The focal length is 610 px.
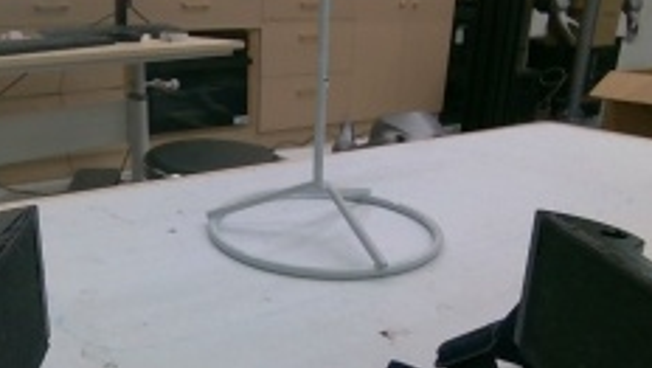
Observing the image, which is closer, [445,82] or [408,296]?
[408,296]

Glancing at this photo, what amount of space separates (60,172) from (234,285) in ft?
7.75

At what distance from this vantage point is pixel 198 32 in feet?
9.06

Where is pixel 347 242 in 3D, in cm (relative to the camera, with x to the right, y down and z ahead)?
(1.1, 3.4, 36.1)

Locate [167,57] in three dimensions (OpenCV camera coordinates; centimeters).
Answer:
(-41.7, -33.2, 157.1)

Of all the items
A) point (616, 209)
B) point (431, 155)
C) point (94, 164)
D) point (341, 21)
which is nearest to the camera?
point (616, 209)

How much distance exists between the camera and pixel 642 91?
220.6cm

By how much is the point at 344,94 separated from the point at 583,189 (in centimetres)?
289.7

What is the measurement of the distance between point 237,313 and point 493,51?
1451mm

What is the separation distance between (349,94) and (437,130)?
77.7 cm

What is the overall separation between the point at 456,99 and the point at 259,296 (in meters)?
3.71

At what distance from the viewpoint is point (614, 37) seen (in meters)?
3.87

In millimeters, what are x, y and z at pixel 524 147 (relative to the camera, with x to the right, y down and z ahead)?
(184, -34, 621)

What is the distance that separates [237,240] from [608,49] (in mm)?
3990

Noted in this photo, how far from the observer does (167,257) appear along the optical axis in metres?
0.32

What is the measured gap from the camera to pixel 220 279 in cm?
30.2

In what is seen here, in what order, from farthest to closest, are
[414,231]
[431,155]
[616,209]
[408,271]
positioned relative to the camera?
[431,155], [616,209], [414,231], [408,271]

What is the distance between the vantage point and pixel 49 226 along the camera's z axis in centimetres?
35.4

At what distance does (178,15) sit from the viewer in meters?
2.69

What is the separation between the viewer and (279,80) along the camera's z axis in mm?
3108

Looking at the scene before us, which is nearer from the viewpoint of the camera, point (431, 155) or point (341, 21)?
point (431, 155)

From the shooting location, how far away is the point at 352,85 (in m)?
3.37

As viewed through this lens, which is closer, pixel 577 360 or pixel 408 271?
pixel 577 360
